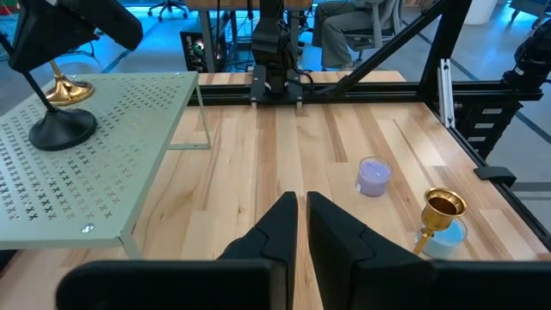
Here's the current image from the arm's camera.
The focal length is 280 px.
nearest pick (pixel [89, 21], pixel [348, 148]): pixel [89, 21]
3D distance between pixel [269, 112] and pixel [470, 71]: 276.4 centimeters
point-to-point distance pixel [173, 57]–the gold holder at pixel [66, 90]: 302.3 centimeters
